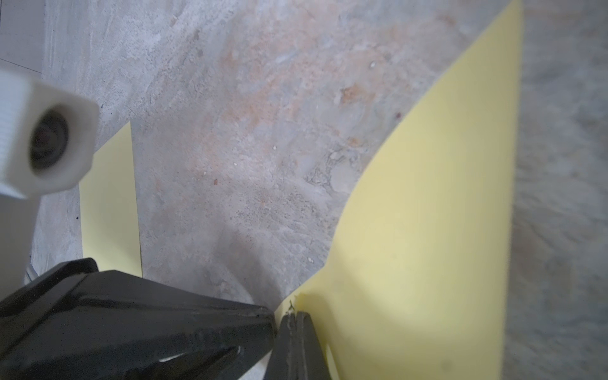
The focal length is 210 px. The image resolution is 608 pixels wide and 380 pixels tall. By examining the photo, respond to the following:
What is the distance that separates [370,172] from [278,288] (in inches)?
2.70

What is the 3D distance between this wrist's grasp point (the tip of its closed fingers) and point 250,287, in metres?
0.04

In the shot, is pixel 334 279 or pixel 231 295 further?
pixel 231 295

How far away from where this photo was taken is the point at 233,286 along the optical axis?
0.13m

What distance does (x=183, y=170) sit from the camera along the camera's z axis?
153 millimetres

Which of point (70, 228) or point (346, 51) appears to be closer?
point (346, 51)

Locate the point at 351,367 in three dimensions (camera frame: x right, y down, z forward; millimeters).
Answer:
(24, 65, 89)

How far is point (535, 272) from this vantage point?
6.2 cm

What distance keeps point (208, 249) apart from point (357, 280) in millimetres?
96

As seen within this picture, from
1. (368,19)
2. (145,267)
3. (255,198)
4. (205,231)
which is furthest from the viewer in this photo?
(145,267)

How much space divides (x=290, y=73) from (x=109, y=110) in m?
0.23

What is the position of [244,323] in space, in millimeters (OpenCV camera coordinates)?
(-23, 52, 98)

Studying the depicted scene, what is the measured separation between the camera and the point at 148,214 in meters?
0.18

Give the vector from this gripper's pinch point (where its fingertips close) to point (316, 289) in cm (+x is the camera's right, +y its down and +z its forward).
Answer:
(0.9, -1.3, 0.2)

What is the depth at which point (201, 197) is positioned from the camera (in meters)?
0.14

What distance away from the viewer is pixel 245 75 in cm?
12.3

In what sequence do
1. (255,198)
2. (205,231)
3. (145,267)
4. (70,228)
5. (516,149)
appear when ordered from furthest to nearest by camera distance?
(70,228) > (145,267) > (205,231) > (255,198) > (516,149)

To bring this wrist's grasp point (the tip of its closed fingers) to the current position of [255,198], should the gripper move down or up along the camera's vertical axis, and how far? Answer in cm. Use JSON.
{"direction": "up", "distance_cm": 5.2}

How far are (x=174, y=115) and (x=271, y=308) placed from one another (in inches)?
5.73

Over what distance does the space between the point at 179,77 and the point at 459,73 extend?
171 millimetres

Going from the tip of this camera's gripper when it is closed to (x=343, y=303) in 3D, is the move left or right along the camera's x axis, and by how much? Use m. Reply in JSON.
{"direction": "right", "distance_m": 0.020}

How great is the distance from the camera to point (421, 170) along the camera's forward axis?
7.5cm

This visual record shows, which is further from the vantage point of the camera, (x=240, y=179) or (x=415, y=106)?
(x=240, y=179)

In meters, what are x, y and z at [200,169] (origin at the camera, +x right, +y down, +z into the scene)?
(-0.063, -0.020, 0.143)

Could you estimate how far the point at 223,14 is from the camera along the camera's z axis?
0.13m

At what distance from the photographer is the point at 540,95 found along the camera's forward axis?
62mm
